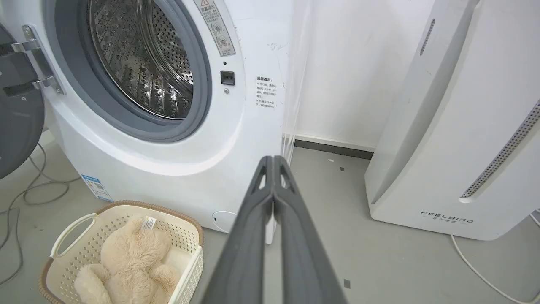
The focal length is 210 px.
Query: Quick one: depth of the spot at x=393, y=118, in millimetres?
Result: It's 607 mm away.
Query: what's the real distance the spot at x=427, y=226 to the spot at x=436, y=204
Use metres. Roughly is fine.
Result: Approximately 0.11 m.
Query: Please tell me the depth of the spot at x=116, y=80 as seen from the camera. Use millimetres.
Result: Maybe 515 mm.
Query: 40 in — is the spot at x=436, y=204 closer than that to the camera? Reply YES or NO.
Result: YES
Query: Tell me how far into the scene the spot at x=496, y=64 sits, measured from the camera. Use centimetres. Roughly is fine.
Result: Somewhere near 34 cm.
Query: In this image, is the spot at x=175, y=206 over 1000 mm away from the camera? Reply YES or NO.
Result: NO
